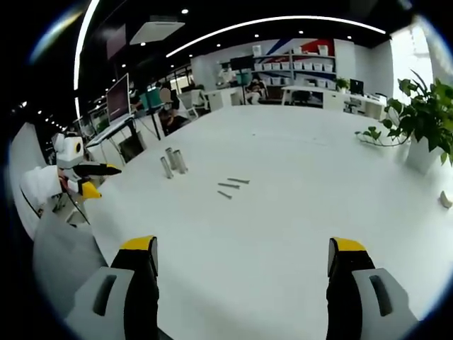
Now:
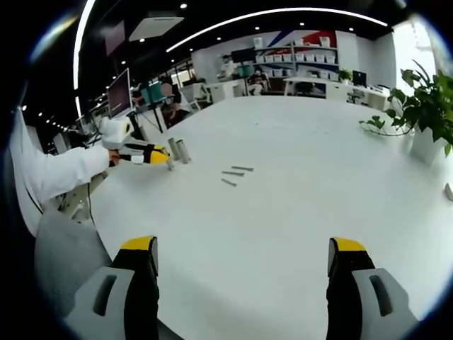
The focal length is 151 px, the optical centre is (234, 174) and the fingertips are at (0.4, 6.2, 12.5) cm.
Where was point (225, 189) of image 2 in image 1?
[221, 200]
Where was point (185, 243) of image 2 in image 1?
[182, 250]
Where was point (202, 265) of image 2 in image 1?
[199, 272]
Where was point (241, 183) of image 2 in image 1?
[237, 195]
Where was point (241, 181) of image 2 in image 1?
[236, 193]
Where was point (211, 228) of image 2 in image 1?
[207, 238]
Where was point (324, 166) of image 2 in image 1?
[319, 178]
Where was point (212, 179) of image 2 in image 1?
[209, 190]
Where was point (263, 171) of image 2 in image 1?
[260, 182]
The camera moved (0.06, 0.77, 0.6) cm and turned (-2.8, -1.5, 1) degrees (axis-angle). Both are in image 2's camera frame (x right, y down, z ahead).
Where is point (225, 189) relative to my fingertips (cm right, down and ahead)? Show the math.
Match in image 1: (221, 200)
Lens distortion: small
With the camera's turn undone = (221, 200) rotated by (2.8, 1.5, -1) degrees = (225, 193)
Parallax in y = 193 - 189 = 4 px, too small to triangulate
Estimated depth ≈ 29.0 cm
Right of the camera ≈ -1.9 cm
Down from the camera ≈ 3.0 cm
Offset = (right, down, depth) - fingertips = (-1.9, 3.0, 29.0) - (0.4, 6.2, 12.5) = (-2.3, -3.2, 16.5) cm
Between the fingers? no
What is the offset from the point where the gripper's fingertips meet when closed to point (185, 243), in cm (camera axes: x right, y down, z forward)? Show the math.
Match in image 1: (182, 250)
Lens distortion: too large to triangulate
Estimated depth ≈ 20.7 cm
Right of the camera ≈ -7.6 cm
Down from the camera ≈ 10.7 cm
Offset = (right, down, depth) - fingertips = (-7.6, 10.7, 20.7) - (0.4, 6.2, 12.5) = (-8.0, 4.5, 8.2) cm
Between the fingers? no
